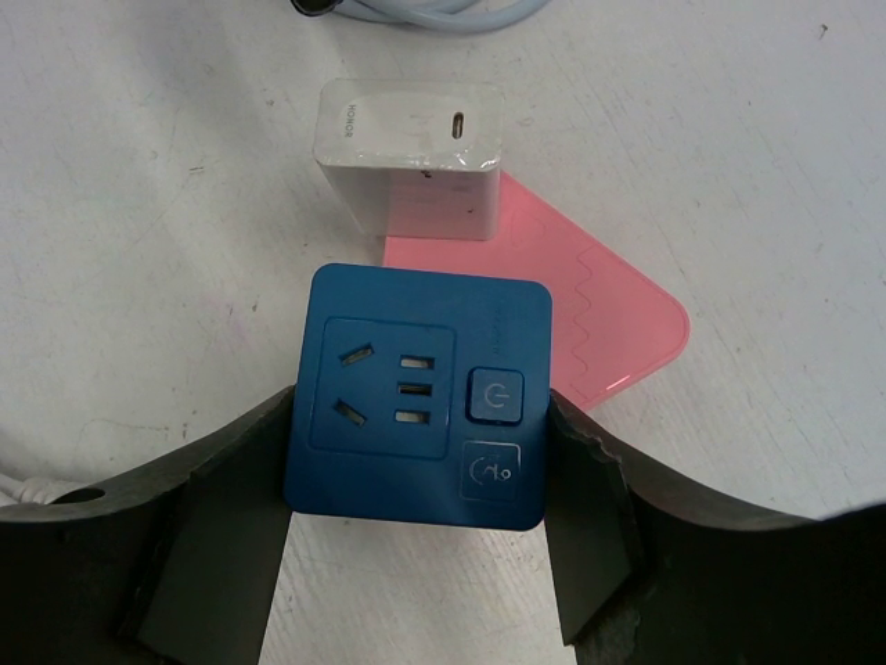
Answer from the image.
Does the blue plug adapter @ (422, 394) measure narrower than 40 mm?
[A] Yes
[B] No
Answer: [B] No
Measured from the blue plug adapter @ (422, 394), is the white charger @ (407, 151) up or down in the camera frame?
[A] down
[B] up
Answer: [B] up
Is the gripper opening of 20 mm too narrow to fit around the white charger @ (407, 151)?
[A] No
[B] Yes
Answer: [B] Yes
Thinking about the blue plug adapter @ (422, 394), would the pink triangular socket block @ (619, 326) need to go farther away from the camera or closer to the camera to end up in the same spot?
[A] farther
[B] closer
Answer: [B] closer
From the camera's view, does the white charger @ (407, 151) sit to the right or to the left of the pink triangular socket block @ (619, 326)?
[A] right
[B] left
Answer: [B] left
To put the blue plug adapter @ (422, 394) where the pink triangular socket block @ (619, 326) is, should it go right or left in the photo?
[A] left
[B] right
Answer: [B] right
